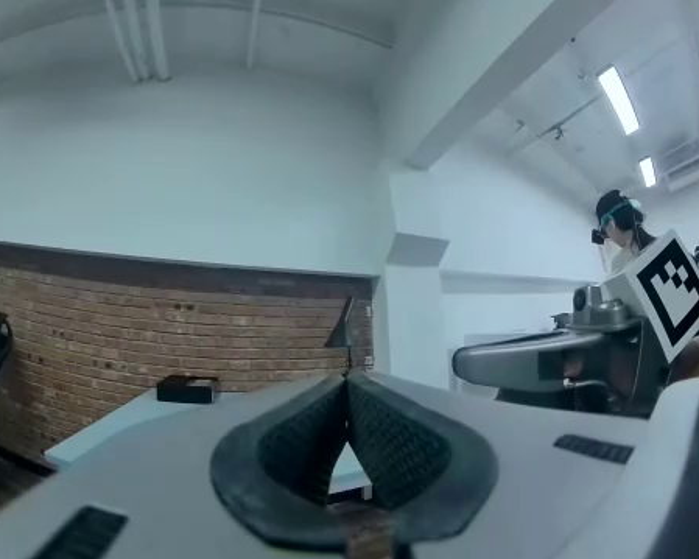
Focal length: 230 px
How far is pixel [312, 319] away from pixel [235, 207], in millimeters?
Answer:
about 769 mm
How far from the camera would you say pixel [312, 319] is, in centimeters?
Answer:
about 136.1 cm
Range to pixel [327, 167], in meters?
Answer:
about 1.432 m
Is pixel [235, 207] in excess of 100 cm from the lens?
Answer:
yes
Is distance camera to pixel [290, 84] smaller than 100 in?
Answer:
yes
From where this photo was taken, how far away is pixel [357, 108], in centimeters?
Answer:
about 164.8 cm
